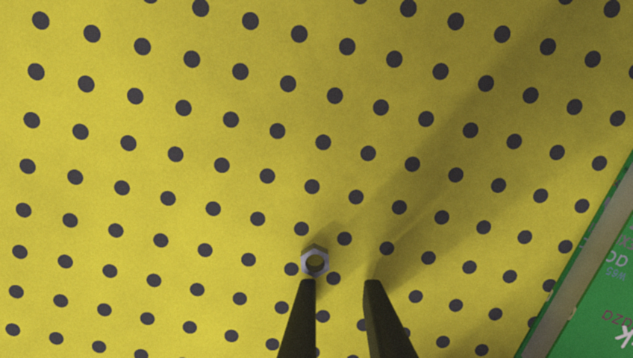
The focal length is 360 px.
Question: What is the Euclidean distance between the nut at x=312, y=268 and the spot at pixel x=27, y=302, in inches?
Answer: 4.1

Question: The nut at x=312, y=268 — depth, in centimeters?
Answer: 12.5

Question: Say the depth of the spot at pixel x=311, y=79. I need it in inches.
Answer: 4.5

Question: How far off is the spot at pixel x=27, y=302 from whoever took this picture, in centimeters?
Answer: 12.8

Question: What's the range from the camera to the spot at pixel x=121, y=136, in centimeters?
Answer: 11.7

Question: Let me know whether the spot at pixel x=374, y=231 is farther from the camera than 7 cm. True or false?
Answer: True.

